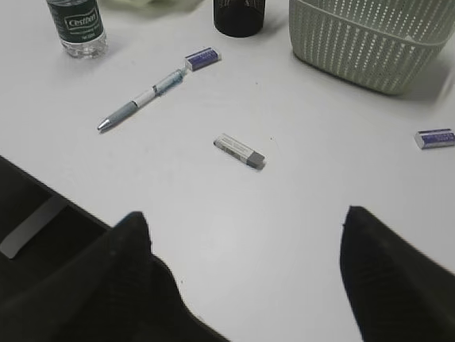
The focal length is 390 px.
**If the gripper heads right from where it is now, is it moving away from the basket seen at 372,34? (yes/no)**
No.

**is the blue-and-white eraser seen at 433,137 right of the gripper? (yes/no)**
Yes.

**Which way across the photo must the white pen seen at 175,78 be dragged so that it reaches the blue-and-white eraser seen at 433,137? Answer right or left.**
Right.

